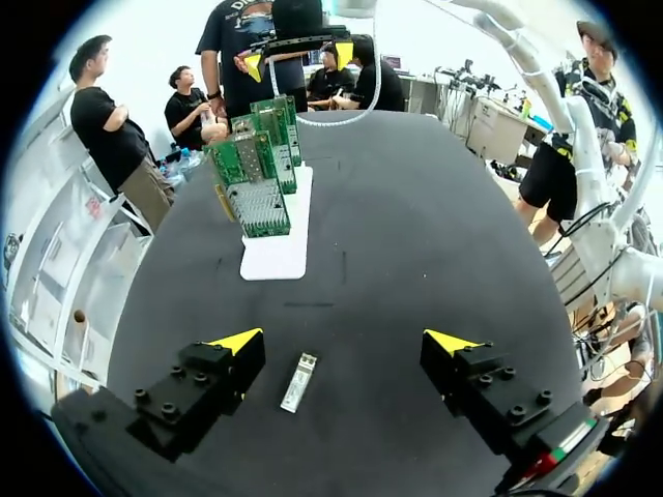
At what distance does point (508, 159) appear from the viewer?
1484 millimetres

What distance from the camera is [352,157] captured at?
0.404 meters

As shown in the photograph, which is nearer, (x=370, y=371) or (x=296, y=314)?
(x=370, y=371)

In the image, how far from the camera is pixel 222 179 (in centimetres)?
17.1

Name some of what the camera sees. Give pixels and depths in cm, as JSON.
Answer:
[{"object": "optical module", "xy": [297, 381], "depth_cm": 16.8}, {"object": "table", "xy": [413, 208], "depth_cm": 30.9}, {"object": "white holder", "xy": [274, 255], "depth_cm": 25.7}]

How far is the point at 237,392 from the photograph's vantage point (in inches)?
2.67

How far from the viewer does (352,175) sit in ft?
1.191

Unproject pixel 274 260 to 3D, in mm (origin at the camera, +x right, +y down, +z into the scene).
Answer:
(-82, 8, 253)

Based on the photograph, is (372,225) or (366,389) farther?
(372,225)

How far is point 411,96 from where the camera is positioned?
6.698 feet

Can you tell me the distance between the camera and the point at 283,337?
19.9 centimetres

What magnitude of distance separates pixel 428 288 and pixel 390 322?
6.1cm

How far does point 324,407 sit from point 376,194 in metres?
0.295

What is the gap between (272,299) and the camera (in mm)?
225

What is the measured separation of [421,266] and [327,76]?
197.2cm

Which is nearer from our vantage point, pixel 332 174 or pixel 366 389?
pixel 366 389

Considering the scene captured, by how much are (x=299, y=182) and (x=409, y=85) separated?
254.4cm

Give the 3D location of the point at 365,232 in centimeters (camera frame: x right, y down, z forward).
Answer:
(3.0, -2.7, 28.1)
